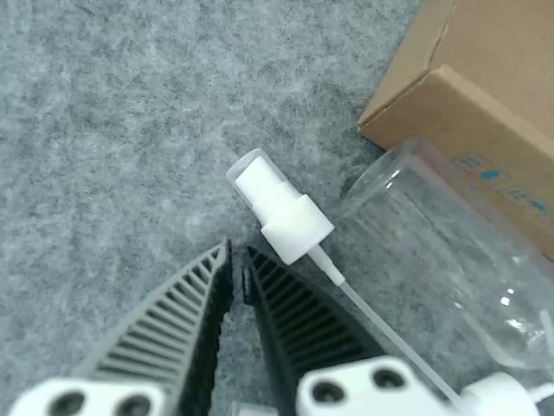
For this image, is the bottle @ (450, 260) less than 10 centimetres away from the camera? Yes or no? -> no
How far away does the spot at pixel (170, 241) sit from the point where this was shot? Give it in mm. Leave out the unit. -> 145
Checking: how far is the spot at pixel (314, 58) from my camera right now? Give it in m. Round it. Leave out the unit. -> 0.16
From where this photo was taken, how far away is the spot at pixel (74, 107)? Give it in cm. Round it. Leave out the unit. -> 15
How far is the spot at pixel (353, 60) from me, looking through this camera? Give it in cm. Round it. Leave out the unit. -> 17
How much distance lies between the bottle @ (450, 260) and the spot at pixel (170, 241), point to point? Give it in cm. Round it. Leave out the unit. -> 11
